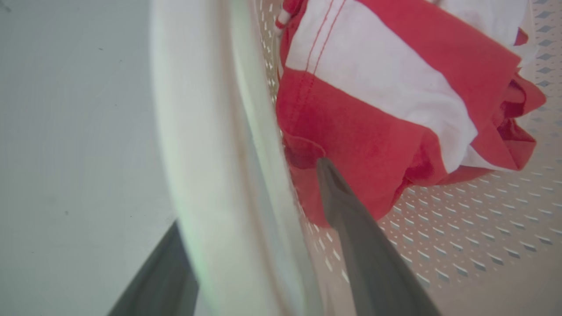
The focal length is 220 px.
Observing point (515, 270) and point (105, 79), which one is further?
point (105, 79)

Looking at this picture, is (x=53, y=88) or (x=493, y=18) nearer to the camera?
(x=493, y=18)

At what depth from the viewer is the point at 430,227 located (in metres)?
0.17

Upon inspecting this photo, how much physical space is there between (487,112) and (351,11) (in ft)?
0.37

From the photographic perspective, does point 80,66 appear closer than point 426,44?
No

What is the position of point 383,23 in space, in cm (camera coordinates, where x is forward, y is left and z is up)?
(11.7, -5.7, 7.1)

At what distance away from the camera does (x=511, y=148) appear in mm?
154

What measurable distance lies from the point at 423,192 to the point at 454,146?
0.07 meters

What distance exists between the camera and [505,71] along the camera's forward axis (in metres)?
0.12

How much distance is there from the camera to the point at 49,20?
0.593ft

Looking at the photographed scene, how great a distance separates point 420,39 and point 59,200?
0.35 meters

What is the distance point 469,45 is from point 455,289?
144mm

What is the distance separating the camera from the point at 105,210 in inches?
8.56

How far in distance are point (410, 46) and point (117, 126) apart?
25.2 centimetres

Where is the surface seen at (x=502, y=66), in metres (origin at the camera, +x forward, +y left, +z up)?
(0.119, -0.131, 0.050)

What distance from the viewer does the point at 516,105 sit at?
153 millimetres

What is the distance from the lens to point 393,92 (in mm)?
129

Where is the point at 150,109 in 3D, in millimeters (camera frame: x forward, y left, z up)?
(202, 123, 41)

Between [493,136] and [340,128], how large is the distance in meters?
0.12

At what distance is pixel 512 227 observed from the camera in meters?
0.15

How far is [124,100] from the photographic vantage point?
0.20 m
